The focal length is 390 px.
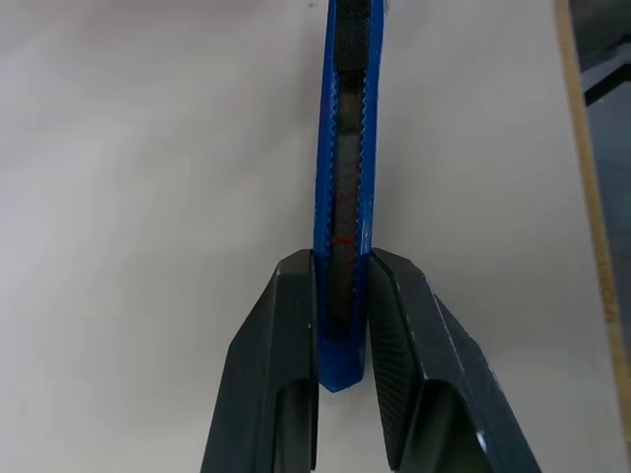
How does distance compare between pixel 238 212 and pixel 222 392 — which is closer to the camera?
pixel 222 392

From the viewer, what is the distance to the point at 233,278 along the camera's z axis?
0.338 feet

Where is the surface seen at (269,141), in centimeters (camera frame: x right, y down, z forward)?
(-1.3, -2.7, 10.9)

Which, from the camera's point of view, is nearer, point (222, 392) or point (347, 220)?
point (222, 392)

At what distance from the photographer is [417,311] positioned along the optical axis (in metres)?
0.07

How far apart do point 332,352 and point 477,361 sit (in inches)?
1.40

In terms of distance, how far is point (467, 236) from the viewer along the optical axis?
9.5cm

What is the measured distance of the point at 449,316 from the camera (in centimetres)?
6.8

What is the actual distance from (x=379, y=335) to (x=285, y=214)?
0.132 feet

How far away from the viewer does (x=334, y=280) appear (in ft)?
0.30

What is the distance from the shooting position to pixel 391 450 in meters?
0.07

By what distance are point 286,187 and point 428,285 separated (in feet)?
0.15

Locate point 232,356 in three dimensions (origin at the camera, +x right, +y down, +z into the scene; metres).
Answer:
(-0.014, 0.020, 0.065)

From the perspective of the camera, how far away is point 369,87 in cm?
9.3

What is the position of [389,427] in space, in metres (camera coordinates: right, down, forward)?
(0.013, 0.034, 0.070)

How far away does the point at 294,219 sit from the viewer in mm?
99

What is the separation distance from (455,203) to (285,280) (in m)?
0.05

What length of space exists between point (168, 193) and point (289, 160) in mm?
43

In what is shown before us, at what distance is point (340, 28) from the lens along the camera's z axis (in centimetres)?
9.7

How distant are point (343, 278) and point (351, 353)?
1.7 cm

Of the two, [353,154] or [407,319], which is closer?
[407,319]
